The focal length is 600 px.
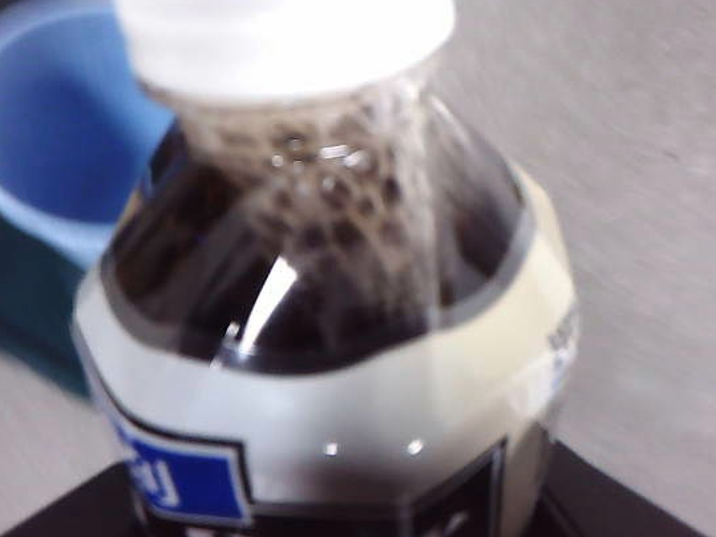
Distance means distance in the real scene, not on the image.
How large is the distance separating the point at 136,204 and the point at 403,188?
2.7 centimetres

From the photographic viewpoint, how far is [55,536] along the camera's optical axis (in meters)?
0.070

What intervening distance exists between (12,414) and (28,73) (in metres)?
0.141

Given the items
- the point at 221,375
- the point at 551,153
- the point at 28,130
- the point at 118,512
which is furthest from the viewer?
the point at 551,153

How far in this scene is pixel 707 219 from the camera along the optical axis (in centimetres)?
39.6

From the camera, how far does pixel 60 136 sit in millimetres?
232

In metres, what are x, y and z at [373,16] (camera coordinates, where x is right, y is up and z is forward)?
(0.002, 0.024, 0.056)

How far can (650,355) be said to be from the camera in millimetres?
358

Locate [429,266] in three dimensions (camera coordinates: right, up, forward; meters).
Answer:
(0.007, 0.000, 0.057)

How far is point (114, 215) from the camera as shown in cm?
27.8

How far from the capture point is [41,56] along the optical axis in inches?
7.75

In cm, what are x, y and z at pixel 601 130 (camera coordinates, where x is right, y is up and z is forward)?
(15.6, 8.8, 38.6)

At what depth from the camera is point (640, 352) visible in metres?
0.357

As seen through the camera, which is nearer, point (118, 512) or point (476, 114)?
point (118, 512)

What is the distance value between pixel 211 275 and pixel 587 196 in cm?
36.0

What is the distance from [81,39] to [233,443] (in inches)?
7.81

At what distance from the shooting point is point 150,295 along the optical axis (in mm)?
50

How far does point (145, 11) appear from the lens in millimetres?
55

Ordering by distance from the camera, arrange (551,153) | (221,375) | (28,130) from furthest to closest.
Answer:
(551,153) > (28,130) > (221,375)

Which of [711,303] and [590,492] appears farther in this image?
[711,303]

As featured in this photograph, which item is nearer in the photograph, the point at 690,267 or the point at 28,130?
the point at 28,130

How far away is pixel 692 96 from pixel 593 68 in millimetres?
81

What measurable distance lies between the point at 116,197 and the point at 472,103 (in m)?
0.212
